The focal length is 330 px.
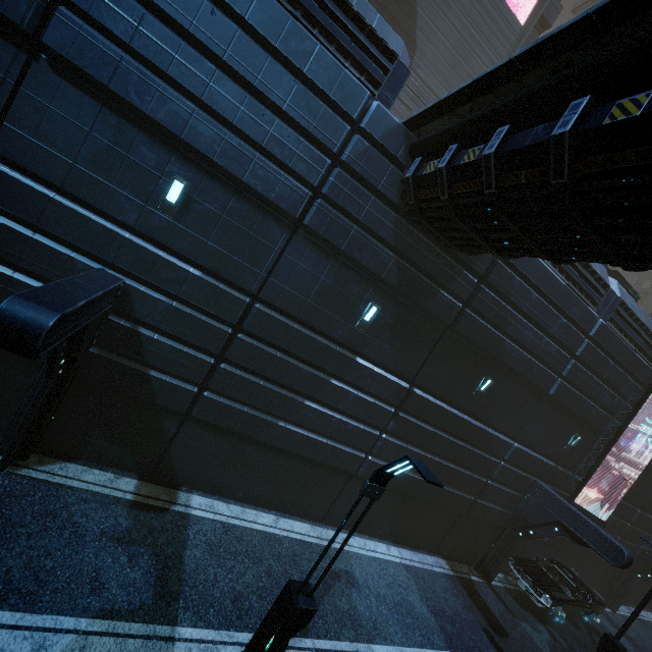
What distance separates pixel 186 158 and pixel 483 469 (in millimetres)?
14698

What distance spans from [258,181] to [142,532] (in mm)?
8816

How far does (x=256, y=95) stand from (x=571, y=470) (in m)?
20.0

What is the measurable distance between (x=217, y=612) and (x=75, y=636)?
103 inches

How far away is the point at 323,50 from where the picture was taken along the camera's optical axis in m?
7.52

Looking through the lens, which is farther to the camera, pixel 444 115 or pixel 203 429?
pixel 203 429

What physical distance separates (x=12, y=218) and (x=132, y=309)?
2.86 meters

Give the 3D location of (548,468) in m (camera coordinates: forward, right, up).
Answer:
(14.46, 9.87, -6.30)

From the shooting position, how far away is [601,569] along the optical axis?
19.0 meters

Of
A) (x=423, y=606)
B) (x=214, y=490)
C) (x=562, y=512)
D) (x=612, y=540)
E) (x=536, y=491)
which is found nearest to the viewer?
(x=214, y=490)

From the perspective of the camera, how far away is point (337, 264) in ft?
30.3

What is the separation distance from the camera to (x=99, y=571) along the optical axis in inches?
257

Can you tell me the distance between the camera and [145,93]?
6.77 metres

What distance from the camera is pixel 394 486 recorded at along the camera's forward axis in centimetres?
1195

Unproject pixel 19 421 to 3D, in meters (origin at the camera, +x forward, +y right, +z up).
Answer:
(7.45, -7.00, -2.18)

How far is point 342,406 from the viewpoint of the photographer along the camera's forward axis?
33.9 feet

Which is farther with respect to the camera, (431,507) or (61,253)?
(431,507)

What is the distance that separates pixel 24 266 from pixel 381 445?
1081 centimetres

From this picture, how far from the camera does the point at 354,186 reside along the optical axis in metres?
8.57

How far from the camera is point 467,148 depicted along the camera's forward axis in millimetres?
6957

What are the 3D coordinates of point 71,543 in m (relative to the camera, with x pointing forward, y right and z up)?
(6.71, -5.24, -4.48)

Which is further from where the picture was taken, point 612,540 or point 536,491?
point 536,491

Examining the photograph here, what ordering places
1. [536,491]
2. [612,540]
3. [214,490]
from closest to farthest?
[214,490] → [612,540] → [536,491]
